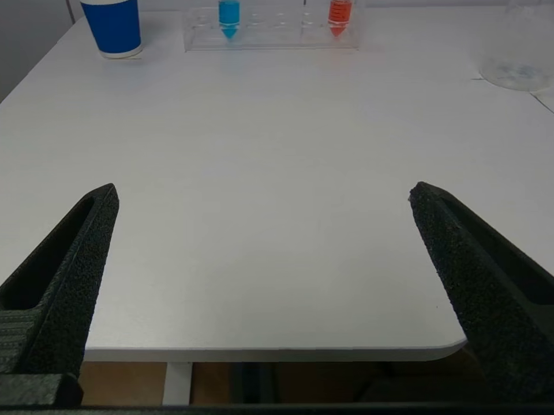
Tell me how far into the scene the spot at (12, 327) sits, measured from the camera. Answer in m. 0.064 m from the camera.
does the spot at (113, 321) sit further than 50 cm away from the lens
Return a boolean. False
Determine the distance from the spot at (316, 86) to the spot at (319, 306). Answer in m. Straight line: 0.292 m.
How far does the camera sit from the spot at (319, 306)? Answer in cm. Its depth is about 24.3 cm.
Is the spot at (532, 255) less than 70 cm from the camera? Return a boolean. True
